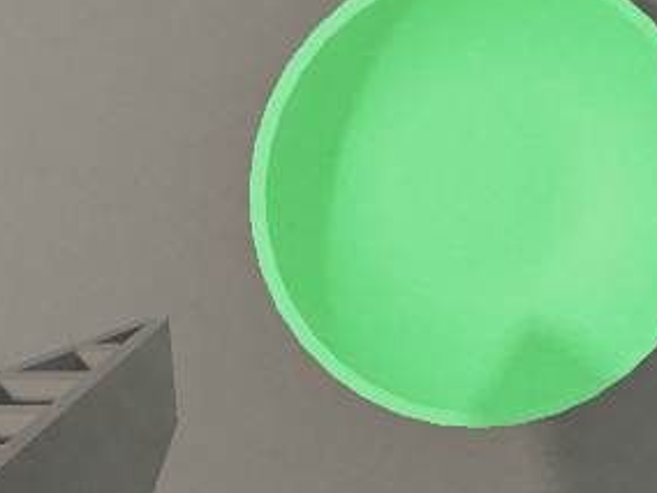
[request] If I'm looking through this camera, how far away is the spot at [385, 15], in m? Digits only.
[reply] 0.254
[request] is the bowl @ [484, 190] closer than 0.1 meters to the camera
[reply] No.
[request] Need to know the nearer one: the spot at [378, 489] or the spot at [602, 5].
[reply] spot at [602, 5]
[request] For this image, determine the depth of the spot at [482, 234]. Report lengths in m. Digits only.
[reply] 0.279
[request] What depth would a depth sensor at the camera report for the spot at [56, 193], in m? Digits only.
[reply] 0.274
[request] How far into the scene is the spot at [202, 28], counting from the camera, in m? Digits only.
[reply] 0.271
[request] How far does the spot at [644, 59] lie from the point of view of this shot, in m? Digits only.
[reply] 0.257
